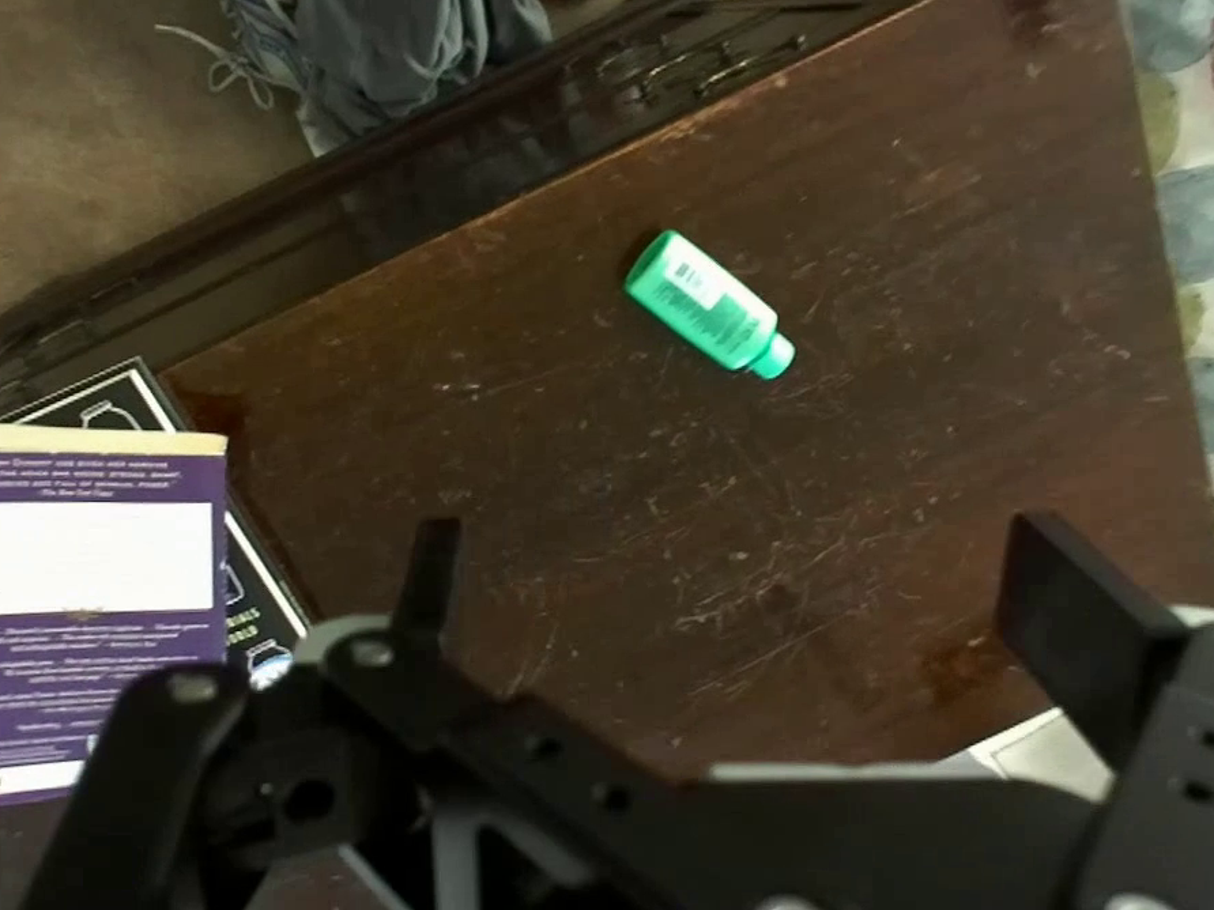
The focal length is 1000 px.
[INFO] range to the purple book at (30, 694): 52.8 cm
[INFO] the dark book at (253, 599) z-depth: 54.6 cm
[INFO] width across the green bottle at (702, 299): 4.1 cm
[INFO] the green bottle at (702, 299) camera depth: 50.9 cm
